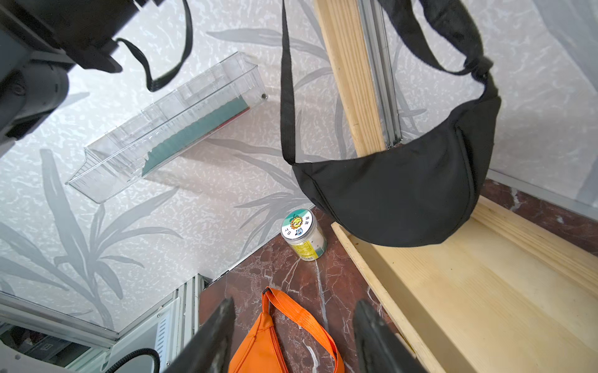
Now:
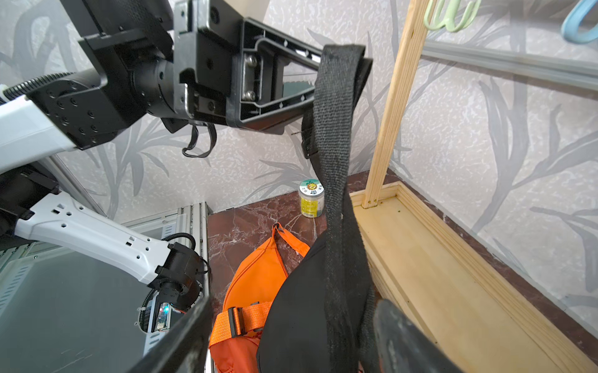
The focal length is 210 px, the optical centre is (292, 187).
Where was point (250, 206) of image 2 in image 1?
[243, 265]
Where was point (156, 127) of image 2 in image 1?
[100, 228]
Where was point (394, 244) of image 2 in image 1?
[438, 274]
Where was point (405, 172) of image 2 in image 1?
hidden
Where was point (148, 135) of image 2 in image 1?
[97, 239]
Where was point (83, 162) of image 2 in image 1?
[49, 292]
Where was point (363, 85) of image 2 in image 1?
moved
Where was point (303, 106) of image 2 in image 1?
moved
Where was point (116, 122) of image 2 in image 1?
moved
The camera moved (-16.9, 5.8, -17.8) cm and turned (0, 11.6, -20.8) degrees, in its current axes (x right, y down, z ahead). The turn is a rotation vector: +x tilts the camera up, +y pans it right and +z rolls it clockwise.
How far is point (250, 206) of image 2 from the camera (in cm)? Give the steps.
Same point in image 1: (243, 265)
Lens distortion: small
Without the rotation = (243, 265) rotated by (0, -11.6, 20.8) degrees = (169, 239)
Parallax in x = 169 - 250 = -81 px
Pixels from centre = 169 - 292 = -123 px
Depth = (focal length * move right - pixels from centre * move ahead) / parallax = (210 * (-16.9) - (-123) * (-17.8)) / (-81) = (-3549 - 2189.4) / (-81) = -5738.4 / (-81) = 70.8 cm
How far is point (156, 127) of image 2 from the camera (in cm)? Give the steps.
Same point in image 1: (100, 228)
Lens distortion: small
Without the rotation = (100, 228) rotated by (0, -11.6, 20.8) degrees = (0, 140)
Parallax in x = 0 - 156 = -156 px
Pixels from centre = 0 - 292 = -292 px
Depth = (focal length * move right - pixels from centre * move ahead) / parallax = (210 * (-16.9) - (-292) * (-17.8)) / (-156) = (-3549 - 5197.6) / (-156) = -8746.6 / (-156) = 56.1 cm
